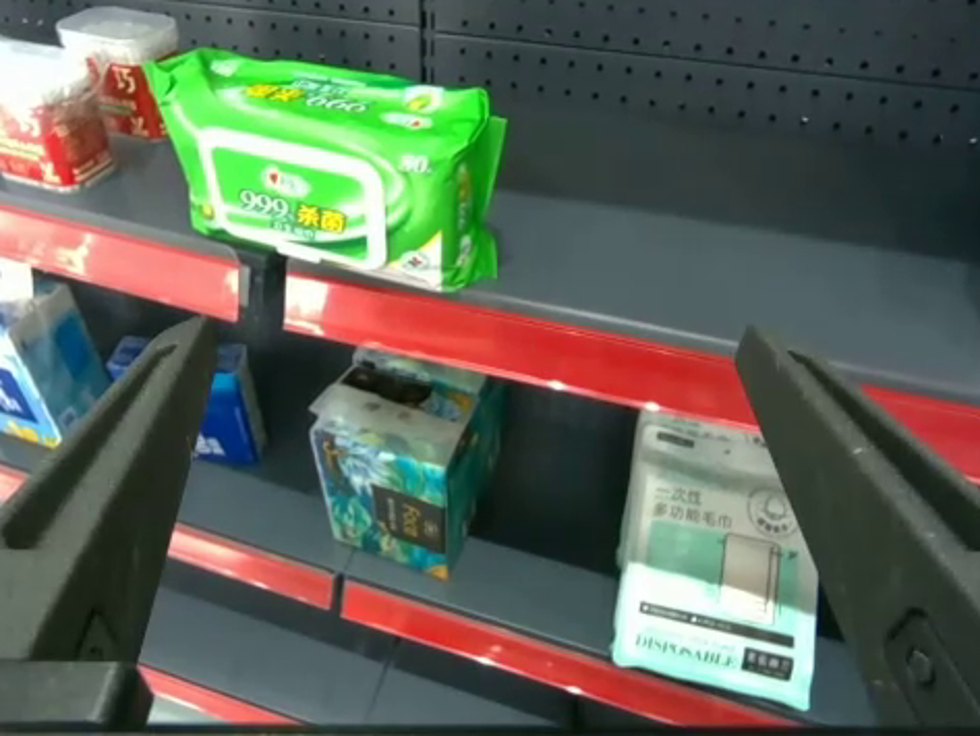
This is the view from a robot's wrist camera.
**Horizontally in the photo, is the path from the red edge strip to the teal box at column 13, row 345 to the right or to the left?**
left

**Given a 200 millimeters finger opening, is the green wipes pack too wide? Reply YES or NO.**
NO.

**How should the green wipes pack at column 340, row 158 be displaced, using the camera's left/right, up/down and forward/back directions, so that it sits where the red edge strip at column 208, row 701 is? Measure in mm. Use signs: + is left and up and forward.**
(265, -577, 611)

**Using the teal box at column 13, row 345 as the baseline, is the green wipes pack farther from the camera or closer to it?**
closer

